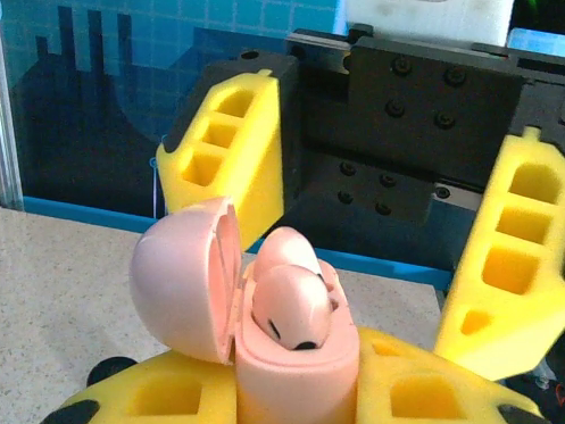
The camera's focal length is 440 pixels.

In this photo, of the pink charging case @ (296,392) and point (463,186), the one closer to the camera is the pink charging case @ (296,392).
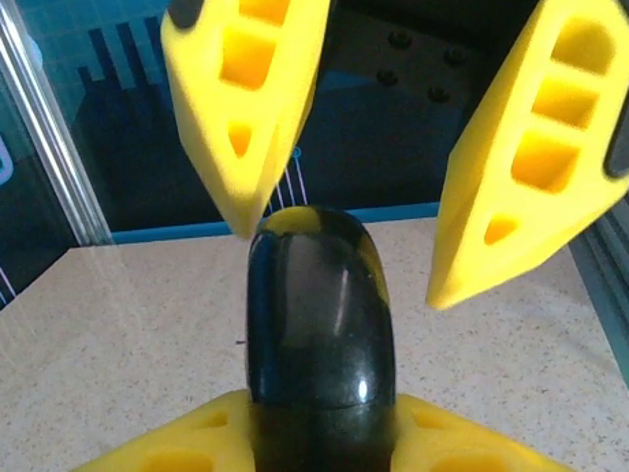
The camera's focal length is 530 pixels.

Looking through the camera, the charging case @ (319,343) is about 64 millimeters away.
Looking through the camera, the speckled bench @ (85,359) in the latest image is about 563 millimeters away.
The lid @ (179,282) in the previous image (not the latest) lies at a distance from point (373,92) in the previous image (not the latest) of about 102 millimeters.
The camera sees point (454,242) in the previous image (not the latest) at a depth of 658 millimeters.
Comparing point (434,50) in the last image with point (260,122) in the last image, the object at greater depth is point (434,50) in the last image.
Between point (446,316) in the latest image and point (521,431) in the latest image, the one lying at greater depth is point (446,316) in the latest image.
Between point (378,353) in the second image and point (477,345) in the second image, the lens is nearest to point (378,353) in the second image.
